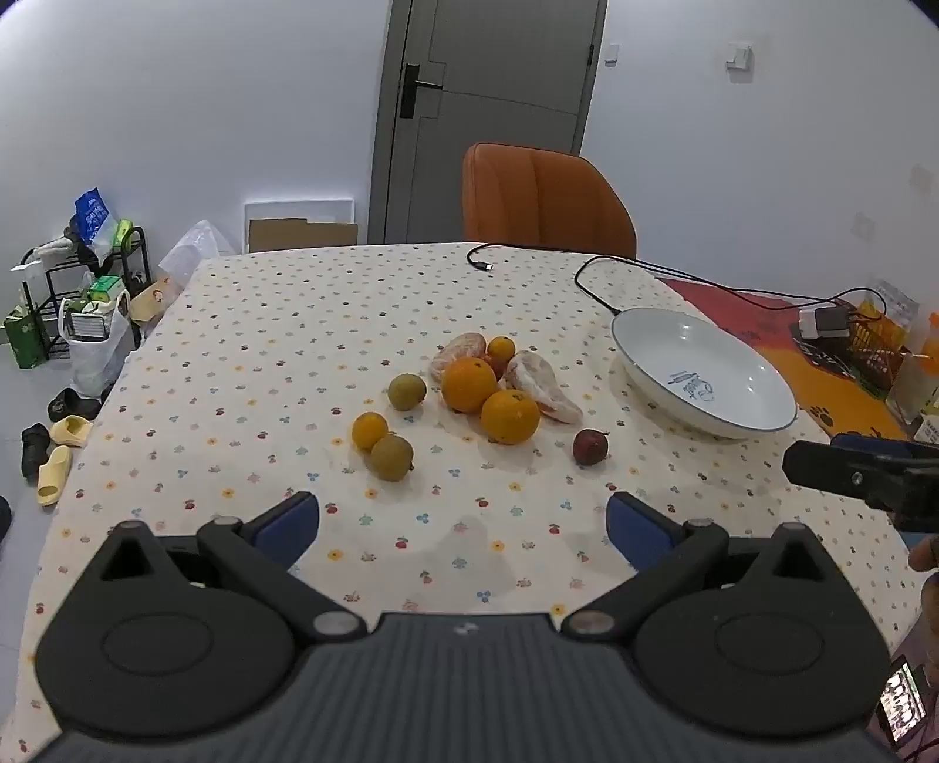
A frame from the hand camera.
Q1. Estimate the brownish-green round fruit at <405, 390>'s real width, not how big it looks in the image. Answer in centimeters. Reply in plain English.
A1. A grasp on the brownish-green round fruit at <405, 390> requires a jaw opening of about 2.7 centimeters.

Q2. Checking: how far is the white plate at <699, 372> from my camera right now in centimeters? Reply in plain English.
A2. In this image, the depth of the white plate at <699, 372> is roughly 41.7 centimeters.

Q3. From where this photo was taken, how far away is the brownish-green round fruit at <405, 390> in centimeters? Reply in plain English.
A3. The brownish-green round fruit at <405, 390> sits 30.4 centimeters from the camera.

